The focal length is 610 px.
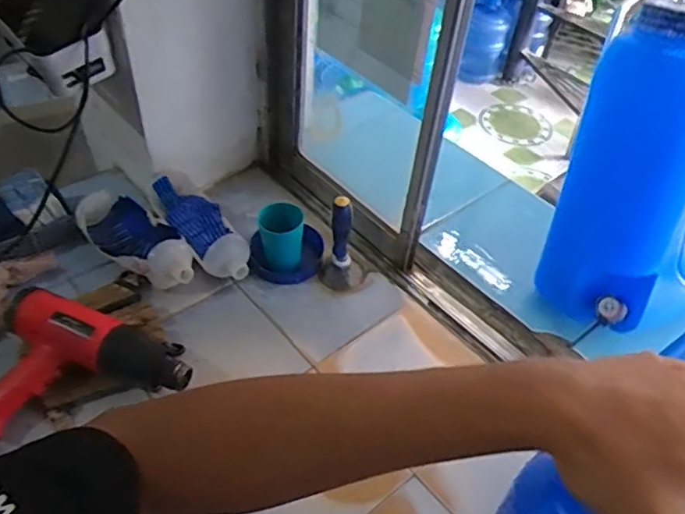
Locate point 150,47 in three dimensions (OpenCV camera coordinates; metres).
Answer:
(-0.310, -0.339, 0.978)

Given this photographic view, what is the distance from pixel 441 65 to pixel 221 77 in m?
0.515

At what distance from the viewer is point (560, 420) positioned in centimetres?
28.4

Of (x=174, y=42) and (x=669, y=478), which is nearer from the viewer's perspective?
(x=669, y=478)

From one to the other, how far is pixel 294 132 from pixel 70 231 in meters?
0.436

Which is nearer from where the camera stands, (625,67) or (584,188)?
(625,67)

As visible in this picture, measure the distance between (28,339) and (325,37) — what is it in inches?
25.09

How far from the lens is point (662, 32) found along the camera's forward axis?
2.315 feet

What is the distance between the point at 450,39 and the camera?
74.2 cm

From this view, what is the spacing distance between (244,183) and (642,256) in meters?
0.729

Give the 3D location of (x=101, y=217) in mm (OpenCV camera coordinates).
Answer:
(-426, -70, 1066)

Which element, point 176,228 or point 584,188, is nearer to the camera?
point 584,188

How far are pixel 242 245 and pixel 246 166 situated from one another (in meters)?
0.301

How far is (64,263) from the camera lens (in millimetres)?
1028

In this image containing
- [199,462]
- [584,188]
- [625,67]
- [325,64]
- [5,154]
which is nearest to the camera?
[199,462]

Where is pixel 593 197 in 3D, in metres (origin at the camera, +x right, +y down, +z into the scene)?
(0.358, -0.085, 0.868)

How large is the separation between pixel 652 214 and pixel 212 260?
638 mm

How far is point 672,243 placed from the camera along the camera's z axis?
2.562 feet

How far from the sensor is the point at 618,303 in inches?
33.78

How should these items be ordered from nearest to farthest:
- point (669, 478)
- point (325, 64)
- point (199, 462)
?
point (669, 478) → point (199, 462) → point (325, 64)

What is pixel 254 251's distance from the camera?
3.341ft

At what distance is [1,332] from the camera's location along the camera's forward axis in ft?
2.989

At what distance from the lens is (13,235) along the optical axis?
3.259ft
